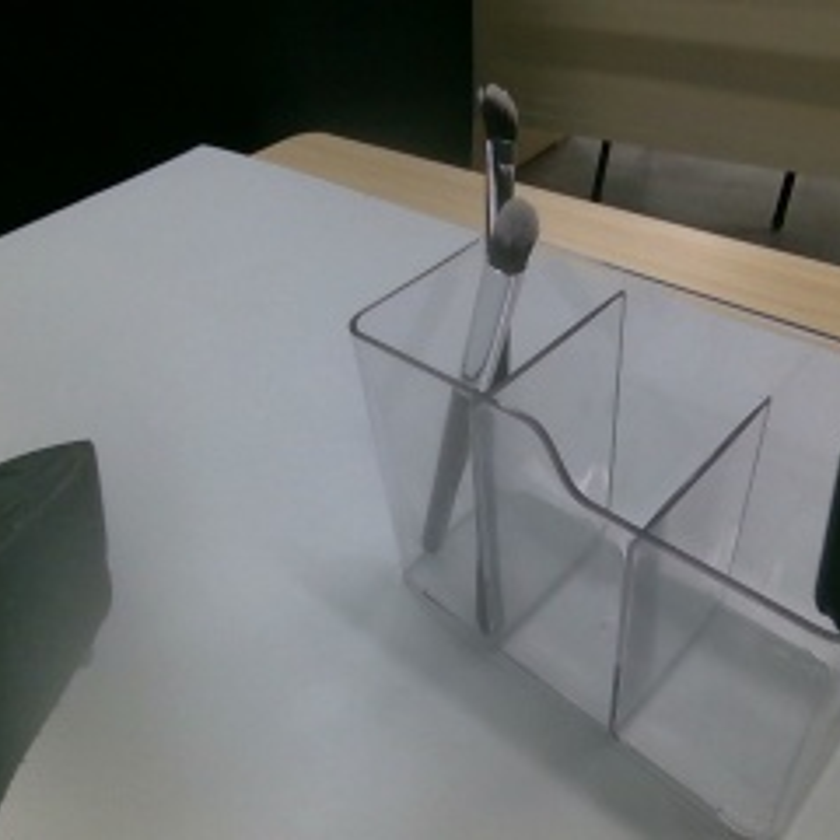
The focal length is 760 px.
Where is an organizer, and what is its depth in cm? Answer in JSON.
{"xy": [614, 547], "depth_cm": 15.6}
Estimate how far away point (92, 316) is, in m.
0.416
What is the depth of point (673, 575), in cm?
14.7
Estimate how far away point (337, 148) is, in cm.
61.8
